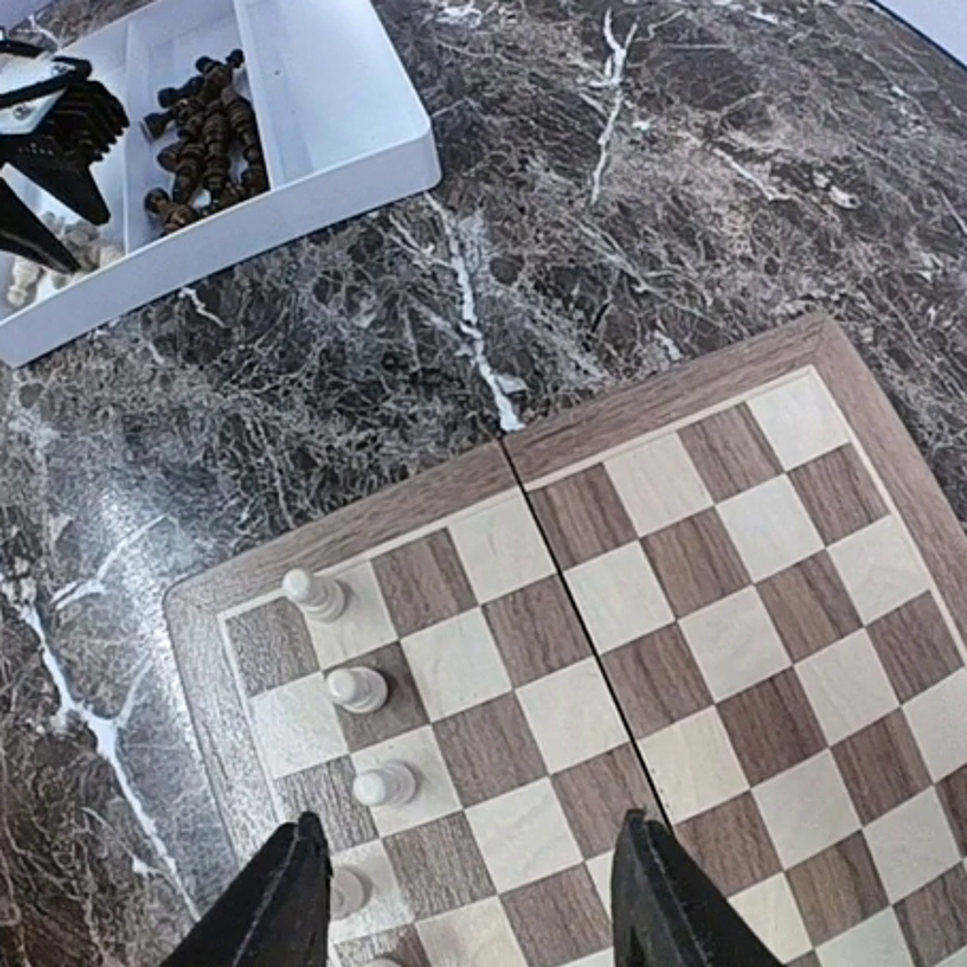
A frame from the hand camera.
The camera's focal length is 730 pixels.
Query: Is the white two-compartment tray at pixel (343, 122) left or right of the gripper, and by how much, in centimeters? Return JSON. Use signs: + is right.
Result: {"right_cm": -7.1}
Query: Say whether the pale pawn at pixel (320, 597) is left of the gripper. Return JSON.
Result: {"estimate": true}
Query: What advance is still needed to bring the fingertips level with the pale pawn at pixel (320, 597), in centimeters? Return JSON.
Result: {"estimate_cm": 14.4}
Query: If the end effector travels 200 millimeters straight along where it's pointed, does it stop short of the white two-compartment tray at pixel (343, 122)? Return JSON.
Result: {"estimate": true}
